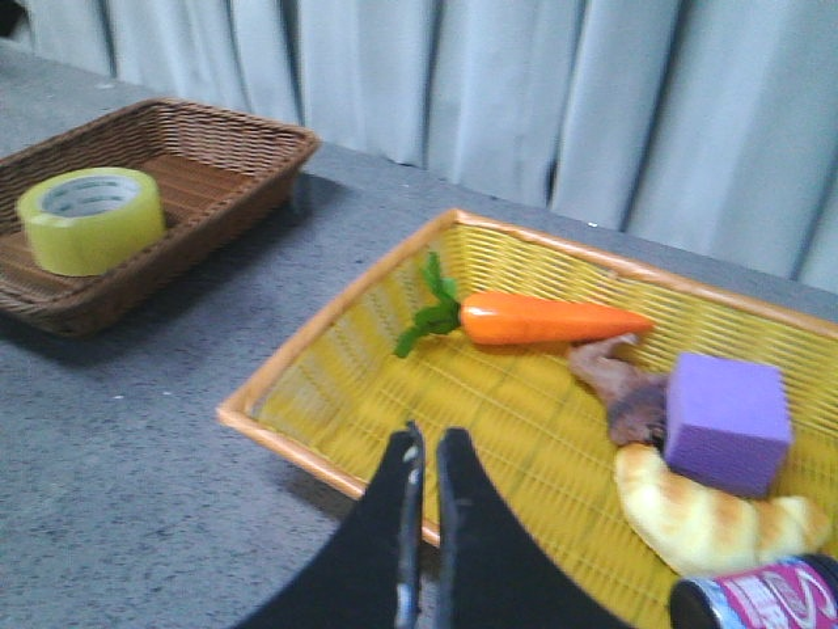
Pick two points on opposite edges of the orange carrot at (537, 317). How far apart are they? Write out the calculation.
Physical size: about 13.9 cm
Endpoints: (460, 317), (646, 317)
Size in pixels = 646 - 460 = 186 px
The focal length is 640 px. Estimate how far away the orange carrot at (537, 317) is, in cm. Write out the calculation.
Depth = focal length * physical size / size in pixels = 640 * 13.9 / 186 = 47.8 cm
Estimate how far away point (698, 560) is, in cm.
33.9
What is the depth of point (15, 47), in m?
1.059
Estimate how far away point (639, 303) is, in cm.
48.8
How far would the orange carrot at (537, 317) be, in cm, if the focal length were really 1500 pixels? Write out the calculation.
Depth = focal length * physical size / size in pixels = 1500 * 13.9 / 186 = 112.1 cm
